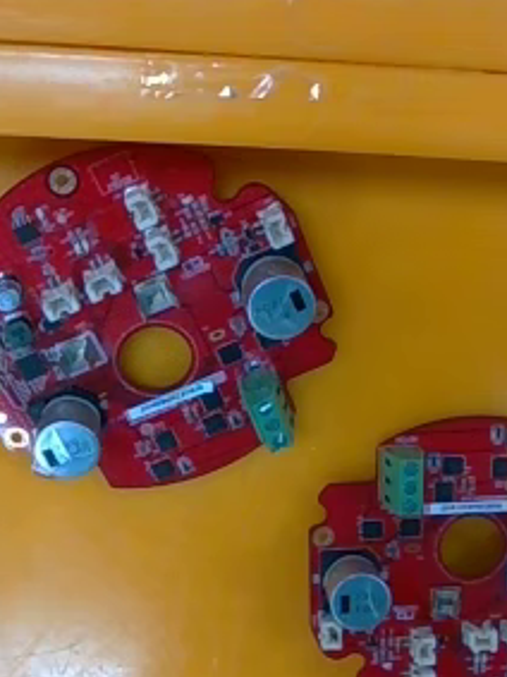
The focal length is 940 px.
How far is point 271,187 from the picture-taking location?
234 millimetres

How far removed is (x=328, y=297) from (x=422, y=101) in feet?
0.270

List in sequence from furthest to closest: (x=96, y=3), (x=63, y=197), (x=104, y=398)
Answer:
(x=104, y=398)
(x=63, y=197)
(x=96, y=3)

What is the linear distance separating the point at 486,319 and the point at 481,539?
0.063 metres

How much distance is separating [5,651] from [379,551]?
0.113 meters

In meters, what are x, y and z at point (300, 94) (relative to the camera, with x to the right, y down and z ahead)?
(0.008, -0.042, 0.167)

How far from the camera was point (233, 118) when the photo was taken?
0.167 meters

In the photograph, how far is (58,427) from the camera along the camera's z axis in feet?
0.742

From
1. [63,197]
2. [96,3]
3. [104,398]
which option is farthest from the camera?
[104,398]

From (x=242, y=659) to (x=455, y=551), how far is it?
71 millimetres

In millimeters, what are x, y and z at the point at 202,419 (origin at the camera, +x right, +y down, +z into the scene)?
(-13, 22, 246)

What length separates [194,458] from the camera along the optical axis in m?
0.251

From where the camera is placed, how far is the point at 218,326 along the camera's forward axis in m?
0.237

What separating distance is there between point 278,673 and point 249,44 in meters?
0.188

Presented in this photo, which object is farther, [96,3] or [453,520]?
[453,520]

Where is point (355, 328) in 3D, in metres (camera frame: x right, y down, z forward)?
(0.027, -0.002, 0.246)

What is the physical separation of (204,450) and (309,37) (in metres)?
0.121

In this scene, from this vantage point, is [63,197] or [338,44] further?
[63,197]

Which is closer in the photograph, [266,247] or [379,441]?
[266,247]

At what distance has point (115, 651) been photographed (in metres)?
0.271

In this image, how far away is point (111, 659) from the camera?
27.2 centimetres

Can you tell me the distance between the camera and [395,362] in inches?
9.84

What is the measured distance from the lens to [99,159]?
218 mm
